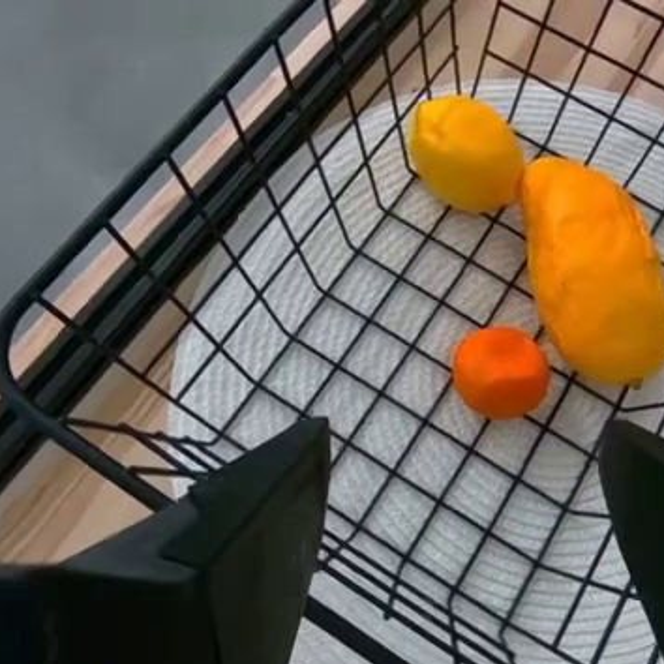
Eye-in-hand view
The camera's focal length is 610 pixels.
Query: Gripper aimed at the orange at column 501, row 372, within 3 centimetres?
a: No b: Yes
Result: a: No
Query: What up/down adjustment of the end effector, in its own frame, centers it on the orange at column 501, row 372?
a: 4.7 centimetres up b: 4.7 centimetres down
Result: b: 4.7 centimetres down
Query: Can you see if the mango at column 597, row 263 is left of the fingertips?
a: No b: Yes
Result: a: No
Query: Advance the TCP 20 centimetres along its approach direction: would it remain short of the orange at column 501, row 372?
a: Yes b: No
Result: b: No
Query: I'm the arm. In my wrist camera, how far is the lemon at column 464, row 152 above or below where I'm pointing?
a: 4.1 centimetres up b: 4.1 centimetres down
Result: a: 4.1 centimetres up
